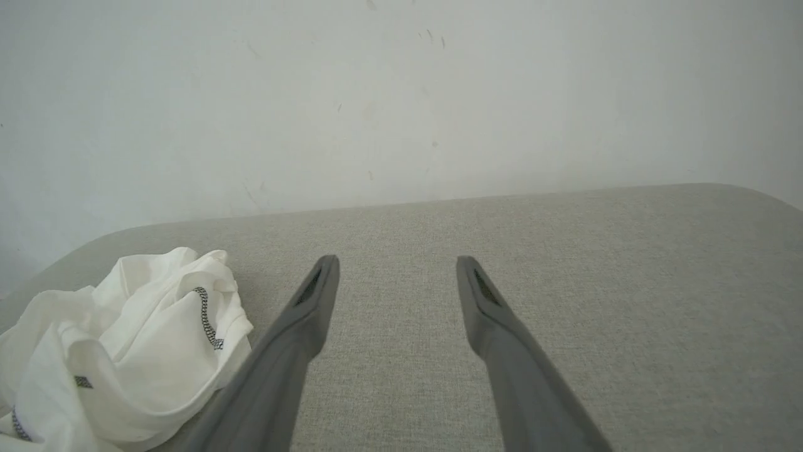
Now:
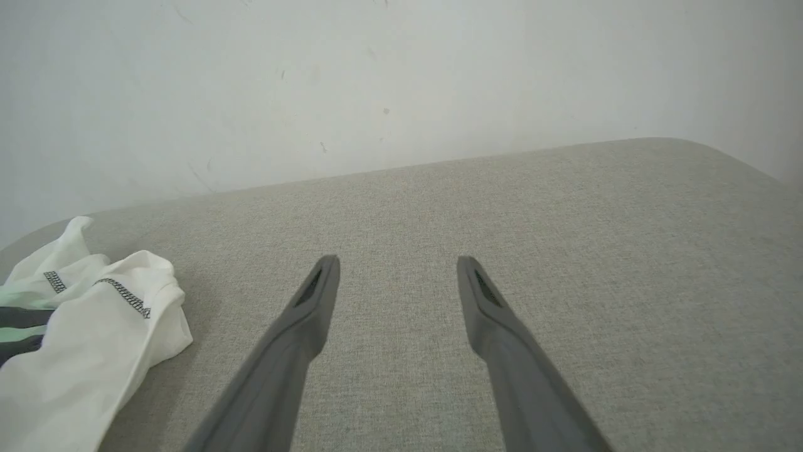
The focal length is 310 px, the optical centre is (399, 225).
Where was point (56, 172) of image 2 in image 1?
[123, 183]
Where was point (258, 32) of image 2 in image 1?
[321, 68]
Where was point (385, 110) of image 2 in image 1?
[433, 143]
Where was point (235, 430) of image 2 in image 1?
on the gripper
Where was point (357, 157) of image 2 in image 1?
[402, 186]
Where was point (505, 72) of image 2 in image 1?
[556, 111]
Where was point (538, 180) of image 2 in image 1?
[593, 225]
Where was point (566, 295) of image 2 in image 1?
[633, 355]
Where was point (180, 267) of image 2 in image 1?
[243, 289]
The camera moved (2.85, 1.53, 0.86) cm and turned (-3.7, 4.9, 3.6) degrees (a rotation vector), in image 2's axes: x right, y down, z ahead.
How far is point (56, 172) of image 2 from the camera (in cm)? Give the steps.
In image 1: (123, 183)
Lens distortion: too large to triangulate
Estimated depth ~ 60.3 cm
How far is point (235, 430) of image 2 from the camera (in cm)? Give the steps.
In image 1: it moves with the camera, so can't triangulate
Estimated depth ~ 5.5 cm
